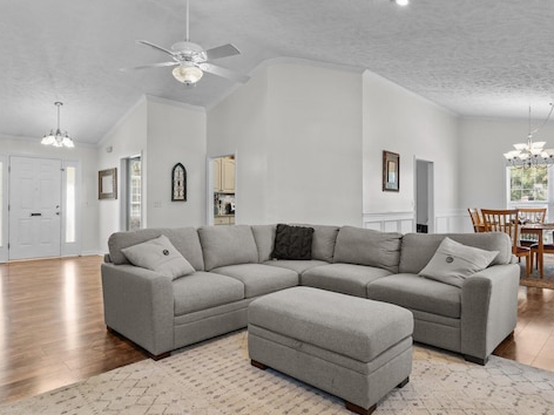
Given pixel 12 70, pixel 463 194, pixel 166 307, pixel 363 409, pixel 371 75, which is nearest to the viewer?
pixel 363 409

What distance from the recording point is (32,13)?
3891 mm

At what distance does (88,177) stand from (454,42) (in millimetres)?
7125

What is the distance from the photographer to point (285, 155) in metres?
5.43

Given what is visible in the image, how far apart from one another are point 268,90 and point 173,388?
415 cm

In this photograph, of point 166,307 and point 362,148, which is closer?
point 166,307

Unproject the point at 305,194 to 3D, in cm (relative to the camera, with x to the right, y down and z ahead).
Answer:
(40, -20, 551)

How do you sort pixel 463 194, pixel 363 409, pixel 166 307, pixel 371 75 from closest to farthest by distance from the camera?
pixel 363 409 < pixel 166 307 < pixel 371 75 < pixel 463 194

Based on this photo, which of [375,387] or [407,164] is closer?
[375,387]

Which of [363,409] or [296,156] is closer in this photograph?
[363,409]

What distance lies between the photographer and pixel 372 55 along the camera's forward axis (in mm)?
4898

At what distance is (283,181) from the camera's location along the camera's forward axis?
213 inches

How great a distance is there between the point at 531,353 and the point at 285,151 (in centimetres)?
353

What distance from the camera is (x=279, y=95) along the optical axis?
5.41m

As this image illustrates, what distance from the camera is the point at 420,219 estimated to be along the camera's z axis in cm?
855

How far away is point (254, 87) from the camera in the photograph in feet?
18.7

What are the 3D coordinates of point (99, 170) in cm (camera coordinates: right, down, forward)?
(-379, -79, 799)

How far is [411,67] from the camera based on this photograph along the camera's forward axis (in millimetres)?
5197

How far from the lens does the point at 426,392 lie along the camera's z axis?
2381mm

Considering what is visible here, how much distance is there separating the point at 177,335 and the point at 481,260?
2.40 meters

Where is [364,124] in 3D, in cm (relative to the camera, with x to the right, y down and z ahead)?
(131, -125, 583)

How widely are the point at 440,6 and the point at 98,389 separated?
394 cm

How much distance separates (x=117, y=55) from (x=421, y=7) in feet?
12.1
